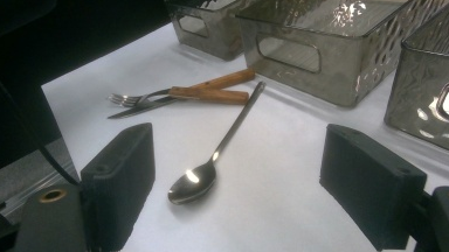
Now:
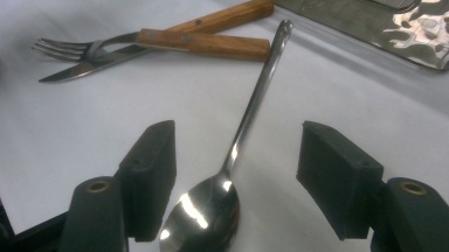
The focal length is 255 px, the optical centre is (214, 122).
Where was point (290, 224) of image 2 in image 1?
[244, 189]
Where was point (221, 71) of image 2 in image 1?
[218, 111]
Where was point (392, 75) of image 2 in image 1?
[320, 110]
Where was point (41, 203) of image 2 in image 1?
hidden
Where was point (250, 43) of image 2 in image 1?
[235, 94]
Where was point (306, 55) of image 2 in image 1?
[271, 101]
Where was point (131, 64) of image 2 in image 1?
[164, 108]
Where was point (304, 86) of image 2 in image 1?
[266, 118]
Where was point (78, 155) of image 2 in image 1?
hidden
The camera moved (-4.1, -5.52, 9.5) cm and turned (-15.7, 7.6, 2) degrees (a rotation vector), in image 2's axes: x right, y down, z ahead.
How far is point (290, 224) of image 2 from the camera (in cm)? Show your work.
Match in image 1: (244, 189)
Lens distortion: small
With the camera's turn undone = (244, 189) rotated by (15.7, -7.6, -2) degrees = (210, 117)
Parallax in y = 117 - 224 = -107 px
Pixels from centre = 117 - 122 = -5 px
Depth = (focal length × move down - pixels from centre × move ahead) / parallax = (255 × (-5.52) - (-5) × 9.5) / (-107) = (-1407.6 - (-47.5)) / (-107) = -1360.1 / (-107) = 12.7 cm
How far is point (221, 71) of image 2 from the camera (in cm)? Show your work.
Match in image 1: (218, 111)
Lens distortion: small
With the camera's turn undone = (218, 111) rotated by (15.7, -7.6, -2) degrees = (181, 38)
Parallax in x = 181 - 221 = -40 px
Pixels from centre = 181 - 214 = -33 px
Depth = (focal length × move right - pixels from centre × move ahead) / parallax = (255 × (-4.1) - (-33) × 9.5) / (-40) = (-1045.5 - (-313.5)) / (-40) = -732 / (-40) = 18.3 cm
